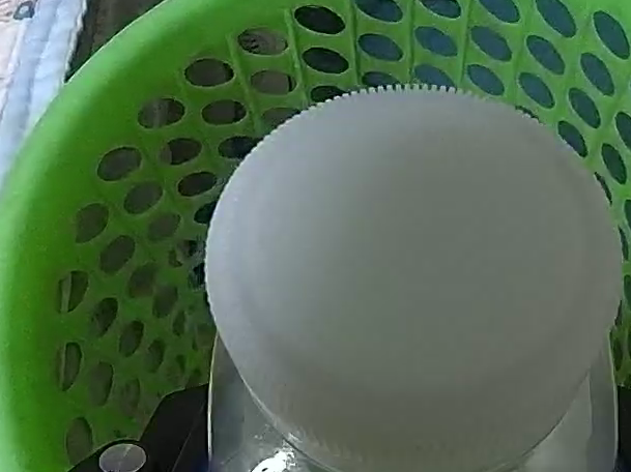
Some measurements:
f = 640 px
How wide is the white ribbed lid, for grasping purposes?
0.047 metres wide.
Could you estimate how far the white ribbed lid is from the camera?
About 0.068 metres.
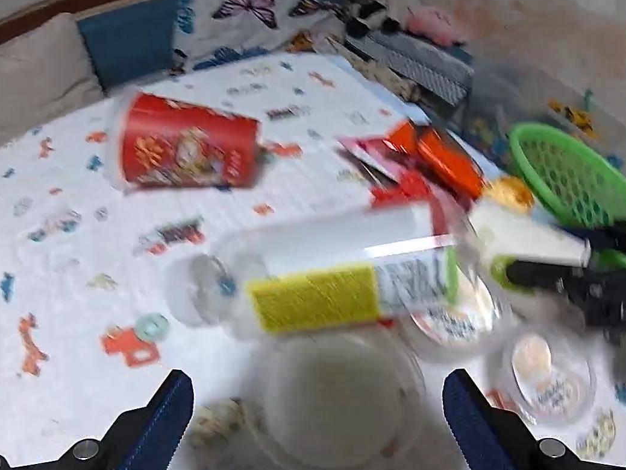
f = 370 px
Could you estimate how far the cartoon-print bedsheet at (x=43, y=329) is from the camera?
About 0.203 metres.
